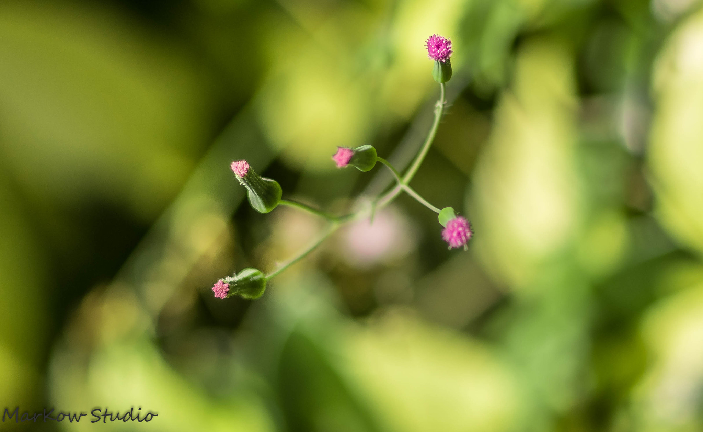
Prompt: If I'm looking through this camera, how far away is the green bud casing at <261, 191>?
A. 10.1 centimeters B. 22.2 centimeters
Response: A

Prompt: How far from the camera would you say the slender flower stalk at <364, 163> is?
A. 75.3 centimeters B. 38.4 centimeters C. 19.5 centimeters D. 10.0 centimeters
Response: D

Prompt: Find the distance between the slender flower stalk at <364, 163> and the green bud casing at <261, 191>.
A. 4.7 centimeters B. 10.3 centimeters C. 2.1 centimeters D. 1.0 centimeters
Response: C

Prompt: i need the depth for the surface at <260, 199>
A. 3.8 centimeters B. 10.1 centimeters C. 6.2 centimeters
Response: B

